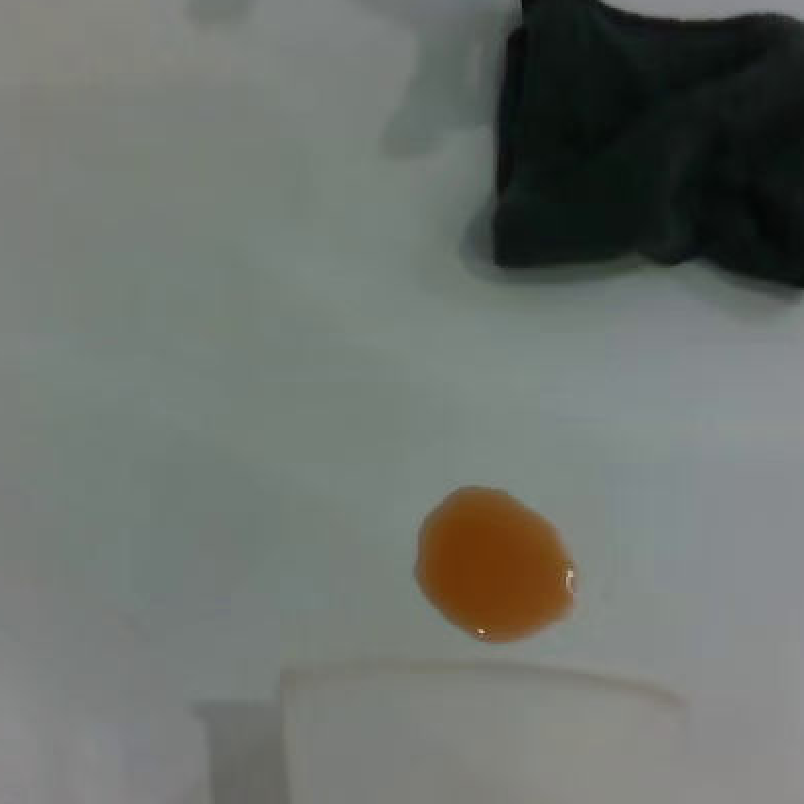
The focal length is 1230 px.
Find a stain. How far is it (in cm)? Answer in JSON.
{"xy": [496, 565], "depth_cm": 28.5}
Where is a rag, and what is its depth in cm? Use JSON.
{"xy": [677, 143], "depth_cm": 32.8}
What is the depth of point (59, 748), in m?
0.24
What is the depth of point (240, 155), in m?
0.33
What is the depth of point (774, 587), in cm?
29.9
